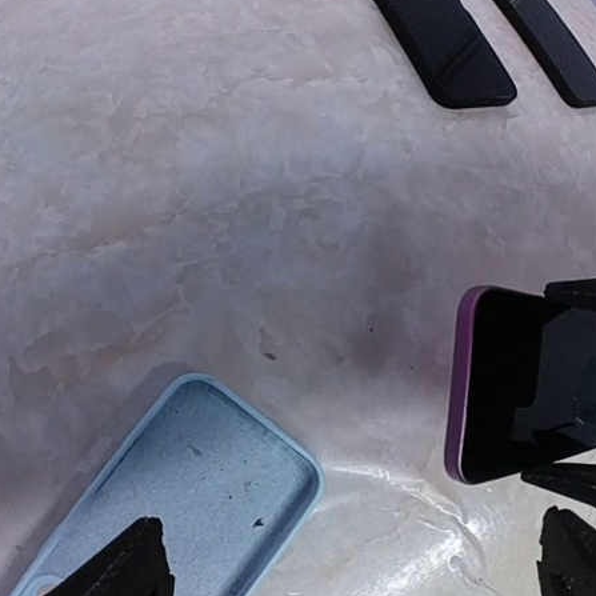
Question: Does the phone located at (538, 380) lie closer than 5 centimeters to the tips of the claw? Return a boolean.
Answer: False

